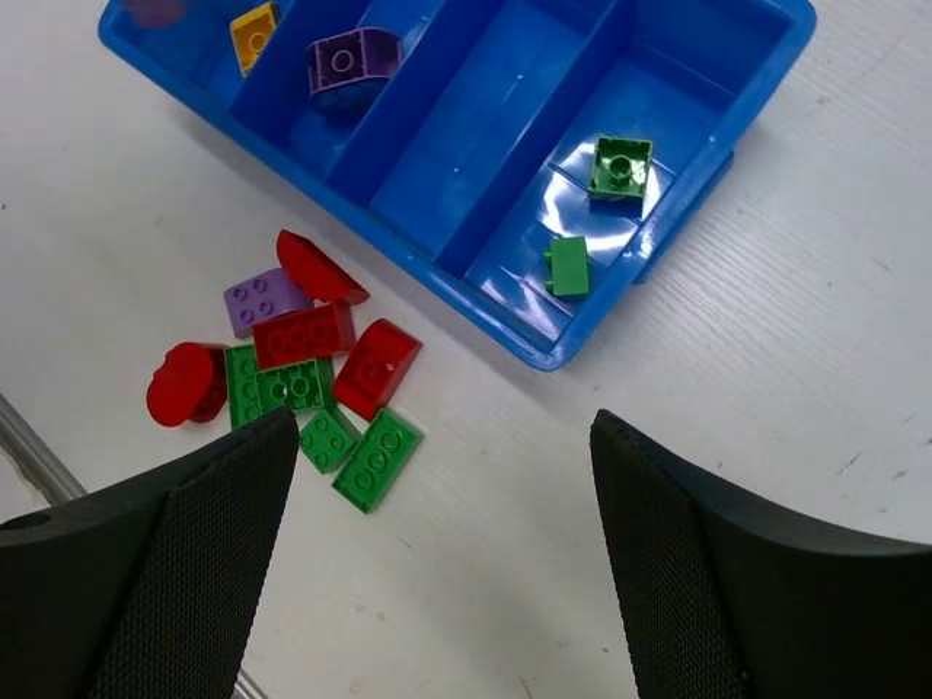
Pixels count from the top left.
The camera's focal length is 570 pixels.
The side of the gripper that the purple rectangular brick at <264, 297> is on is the left.
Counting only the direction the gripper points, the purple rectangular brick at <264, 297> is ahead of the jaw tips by 19.1 centimetres.
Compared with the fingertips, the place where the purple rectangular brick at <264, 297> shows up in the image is higher.
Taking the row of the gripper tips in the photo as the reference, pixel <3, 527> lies below it.
